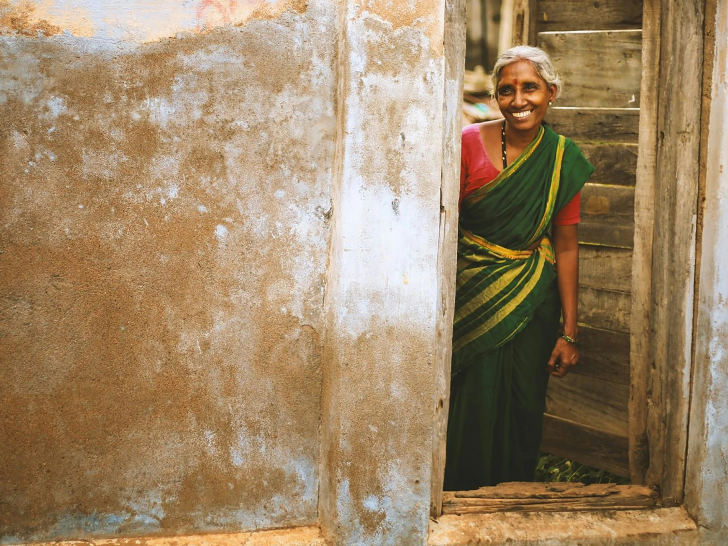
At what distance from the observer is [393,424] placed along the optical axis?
8.93ft

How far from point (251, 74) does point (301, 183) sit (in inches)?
15.8

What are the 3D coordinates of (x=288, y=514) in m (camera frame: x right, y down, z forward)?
(-0.27, 0.85, 2.80)

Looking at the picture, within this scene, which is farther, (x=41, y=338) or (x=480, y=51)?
(x=480, y=51)

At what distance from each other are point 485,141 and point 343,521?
177cm

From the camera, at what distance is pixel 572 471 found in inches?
171

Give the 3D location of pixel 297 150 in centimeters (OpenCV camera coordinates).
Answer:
(-23, -42, 266)

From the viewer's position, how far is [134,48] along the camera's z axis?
99.6 inches

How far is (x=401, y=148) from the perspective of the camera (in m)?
2.63

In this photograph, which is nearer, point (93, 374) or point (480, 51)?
point (93, 374)

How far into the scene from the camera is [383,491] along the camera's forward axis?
273 cm

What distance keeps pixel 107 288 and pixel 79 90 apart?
2.16 feet

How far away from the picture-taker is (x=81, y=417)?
264 cm

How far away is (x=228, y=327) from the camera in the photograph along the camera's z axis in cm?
268

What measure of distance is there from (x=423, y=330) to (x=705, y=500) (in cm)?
127

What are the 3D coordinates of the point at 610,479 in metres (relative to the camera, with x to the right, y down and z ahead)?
(1.30, 1.09, 4.25)

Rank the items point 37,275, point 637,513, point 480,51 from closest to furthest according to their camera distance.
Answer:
1. point 37,275
2. point 637,513
3. point 480,51

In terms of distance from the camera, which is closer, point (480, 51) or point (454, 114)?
point (454, 114)

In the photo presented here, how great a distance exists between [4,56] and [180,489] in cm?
156

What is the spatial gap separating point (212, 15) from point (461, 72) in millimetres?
871

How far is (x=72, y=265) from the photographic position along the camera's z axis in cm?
258

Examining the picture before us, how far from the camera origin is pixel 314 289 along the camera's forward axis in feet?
8.90

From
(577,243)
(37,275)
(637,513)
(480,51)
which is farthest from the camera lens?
(480,51)
